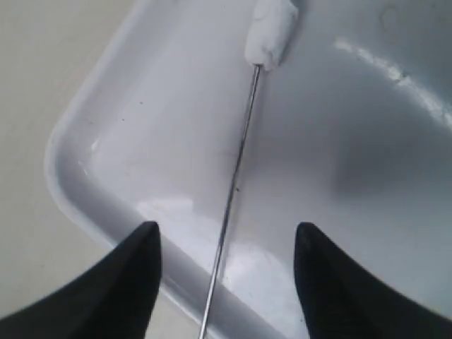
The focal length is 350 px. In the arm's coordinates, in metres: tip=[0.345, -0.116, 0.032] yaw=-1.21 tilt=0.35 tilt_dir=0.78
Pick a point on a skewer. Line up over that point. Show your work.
Skewer: at (233, 191)
Going straight down, the gripper lands at: (241, 218)
Gap right in the picture ≈ -0.004 m
Gap up in the picture ≈ 0.013 m
Picture right, in the arm's axes = (cos(yaw), sin(yaw)) = (cos(-1.21), sin(-1.21)) = (0.353, -0.936)
Picture up, in the arm's axes = (-sin(yaw), cos(yaw)) = (0.936, 0.353)
Move = gap right × picture right + gap up × picture up = -0.004 × (0.353, -0.936) + 0.013 × (0.936, 0.353) = (0.011, 0.008) m
New position = tip + move = (0.345, -0.116) + (0.011, 0.008) = (0.356, -0.108) m
Length of the move = √(0.011² + 0.008²) = 0.014 m
Lined up before the move (within 0.02 m)? 0.014 < 0.02, so yes
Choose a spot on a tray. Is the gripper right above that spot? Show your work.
Tray: at (78, 191)
Going straight down, the gripper lands at: (241, 218)
Gap right in the picture ≈ -0.078 m
Gap up in the picture ≈ 0.012 m
Picture right, in the arm's axes = (cos(yaw), sin(yaw)) = (cos(-1.21), sin(-1.21)) = (0.353, -0.936)
Picture up, in the arm's axes = (-sin(yaw), cos(yaw)) = (0.936, 0.353)
Move = gap right × picture right + gap up × picture up = -0.078 × (0.353, -0.936) + 0.012 × (0.936, 0.353) = (-0.016, 0.077) m
New position = tip + move = (0.345, -0.116) + (-0.016, 0.077) = (0.329, -0.039) m
Length of the move = √((-0.016)² + 0.077²) = 0.079 m
Lined up (within 0.02 m)? 0.079 ≥ 0.02, so no
